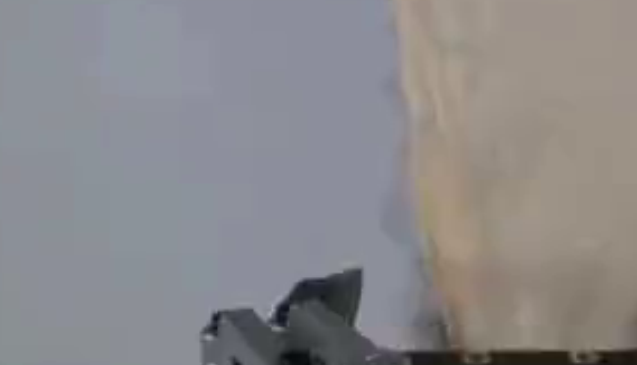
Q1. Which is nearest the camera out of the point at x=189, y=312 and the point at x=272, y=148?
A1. point at x=189, y=312

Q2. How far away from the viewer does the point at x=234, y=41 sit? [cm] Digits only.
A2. 41.1

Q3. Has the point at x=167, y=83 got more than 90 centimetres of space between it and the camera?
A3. no

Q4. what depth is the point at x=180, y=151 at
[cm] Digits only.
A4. 35.0

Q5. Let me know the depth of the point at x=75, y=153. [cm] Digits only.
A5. 37.2

